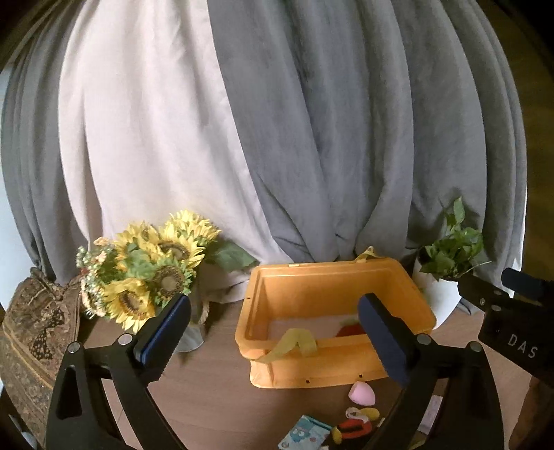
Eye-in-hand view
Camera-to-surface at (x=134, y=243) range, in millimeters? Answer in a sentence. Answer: Measured from the camera, the surface at (x=134, y=243) is 279 millimetres away.
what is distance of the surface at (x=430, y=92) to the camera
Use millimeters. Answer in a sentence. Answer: The camera is separated from the surface at (x=430, y=92) by 267 millimetres.
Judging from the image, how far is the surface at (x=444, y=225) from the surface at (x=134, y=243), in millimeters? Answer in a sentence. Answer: The real-world distance between the surface at (x=444, y=225) and the surface at (x=134, y=243) is approximately 636 millimetres.
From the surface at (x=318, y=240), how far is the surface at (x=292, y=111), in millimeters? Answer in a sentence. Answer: Measured point to point, the surface at (x=318, y=240) and the surface at (x=292, y=111) are 258 millimetres apart.
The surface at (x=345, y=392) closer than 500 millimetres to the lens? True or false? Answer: true
